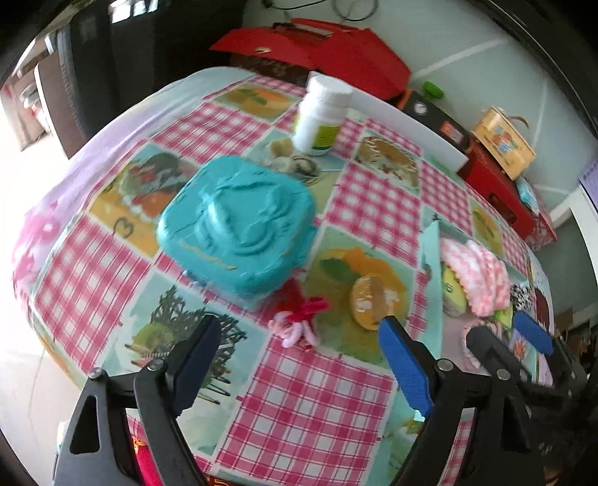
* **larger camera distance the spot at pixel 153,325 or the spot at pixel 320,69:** The spot at pixel 320,69
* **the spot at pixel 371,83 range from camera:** 0.354 m
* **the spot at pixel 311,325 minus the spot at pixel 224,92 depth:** -0.137 m
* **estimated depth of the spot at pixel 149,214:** 0.186 m
